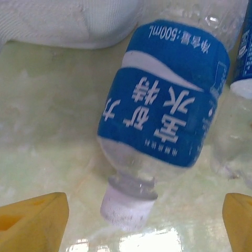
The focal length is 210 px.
How far forward, along the gripper's axis, is the blue-labelled bottle at <164, 105> from the tips of the jaws? I need it in cm. -> 2.3
To center the gripper's aim on the blue-labelled bottle at <164, 105>, which vertical direction in the camera picture? -> up
